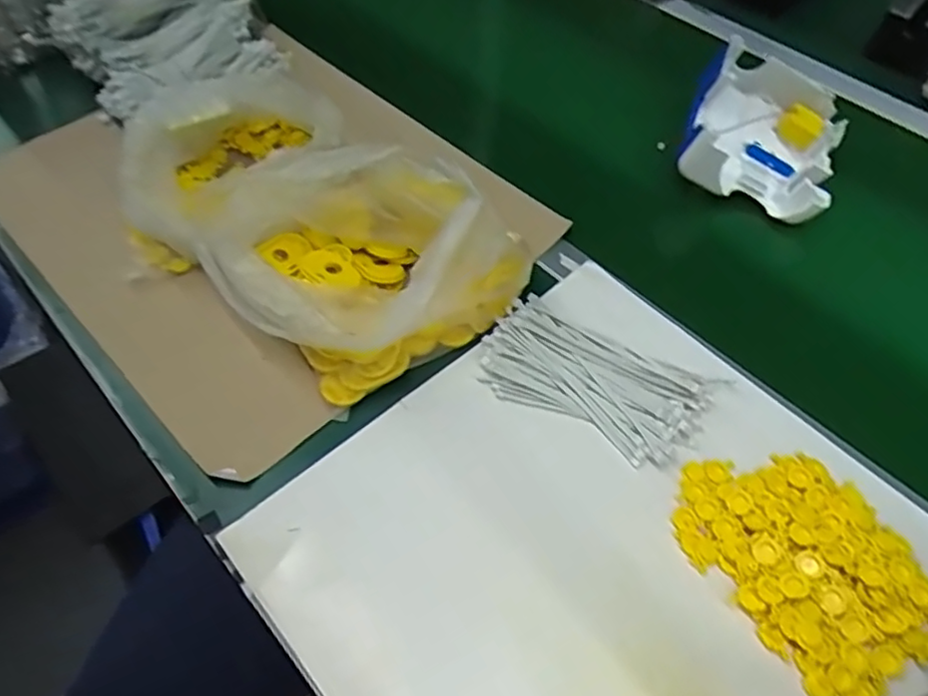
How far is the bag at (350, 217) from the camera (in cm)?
54.3
